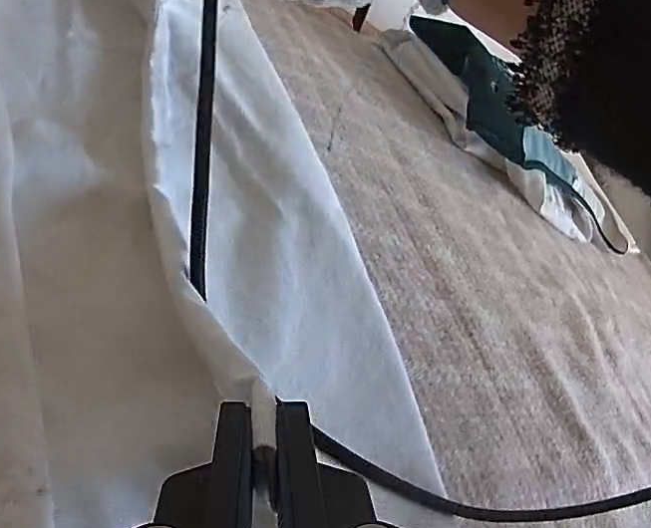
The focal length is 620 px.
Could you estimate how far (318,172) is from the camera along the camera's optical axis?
0.25 meters

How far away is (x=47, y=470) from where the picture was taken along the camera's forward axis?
9.8 cm

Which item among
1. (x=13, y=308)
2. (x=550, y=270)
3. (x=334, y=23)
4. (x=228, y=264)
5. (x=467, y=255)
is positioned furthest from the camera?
(x=334, y=23)

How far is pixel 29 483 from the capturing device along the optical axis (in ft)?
0.31

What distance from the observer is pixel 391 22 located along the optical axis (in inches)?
26.49

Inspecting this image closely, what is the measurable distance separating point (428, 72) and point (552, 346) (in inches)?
11.37

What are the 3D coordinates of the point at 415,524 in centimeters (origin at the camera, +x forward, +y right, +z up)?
(15.6, 2.6, -7.1)

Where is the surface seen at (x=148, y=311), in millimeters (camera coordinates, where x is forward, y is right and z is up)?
(147, -44, -12)

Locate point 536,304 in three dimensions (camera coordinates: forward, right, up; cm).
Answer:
(32.6, 11.7, -2.2)

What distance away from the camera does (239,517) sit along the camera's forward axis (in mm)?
83

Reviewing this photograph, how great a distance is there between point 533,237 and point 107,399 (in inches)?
13.97

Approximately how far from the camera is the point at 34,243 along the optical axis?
0.457 feet

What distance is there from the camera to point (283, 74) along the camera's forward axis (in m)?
0.34

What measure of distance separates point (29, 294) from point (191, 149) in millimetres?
94

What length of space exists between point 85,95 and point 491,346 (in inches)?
7.54

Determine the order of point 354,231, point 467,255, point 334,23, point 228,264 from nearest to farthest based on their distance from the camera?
point 228,264, point 354,231, point 467,255, point 334,23

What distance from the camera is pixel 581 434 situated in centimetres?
25.2

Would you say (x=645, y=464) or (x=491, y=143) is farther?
(x=491, y=143)

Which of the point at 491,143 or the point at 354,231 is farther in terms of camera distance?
the point at 491,143

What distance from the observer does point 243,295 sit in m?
0.18

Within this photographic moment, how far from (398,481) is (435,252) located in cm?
14.6

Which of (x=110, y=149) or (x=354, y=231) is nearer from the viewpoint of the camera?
(x=110, y=149)

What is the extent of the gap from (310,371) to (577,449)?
14.1cm
